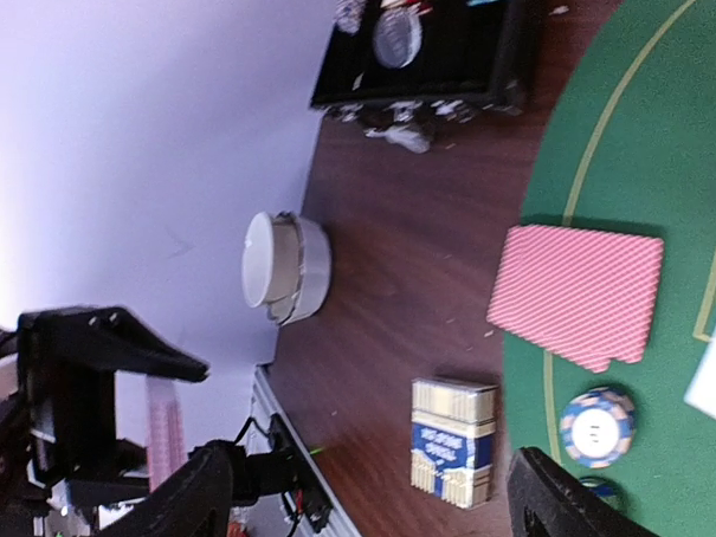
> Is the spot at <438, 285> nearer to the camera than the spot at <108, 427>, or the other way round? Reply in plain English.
The spot at <108, 427> is nearer the lens.
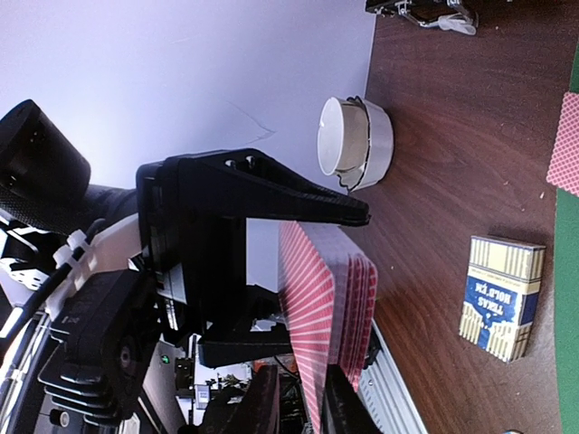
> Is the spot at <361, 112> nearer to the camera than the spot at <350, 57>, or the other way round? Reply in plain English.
The spot at <361, 112> is nearer the lens.
